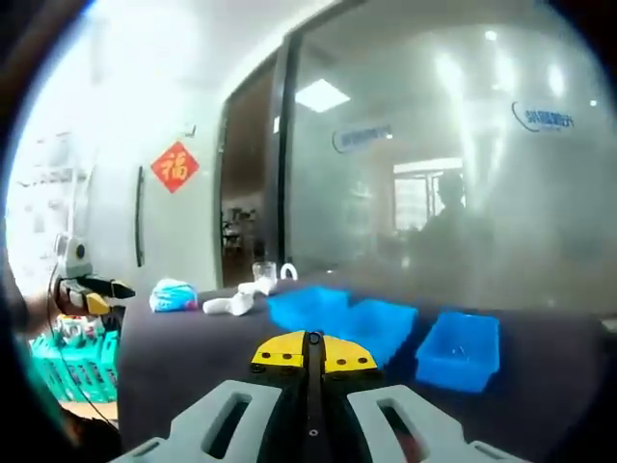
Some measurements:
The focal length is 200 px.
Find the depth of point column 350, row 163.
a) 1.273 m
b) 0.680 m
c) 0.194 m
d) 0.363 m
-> b
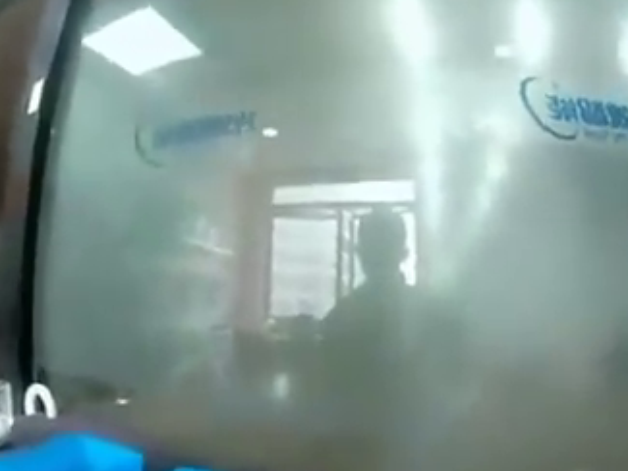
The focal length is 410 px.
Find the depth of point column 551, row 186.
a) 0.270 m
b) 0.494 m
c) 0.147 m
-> b
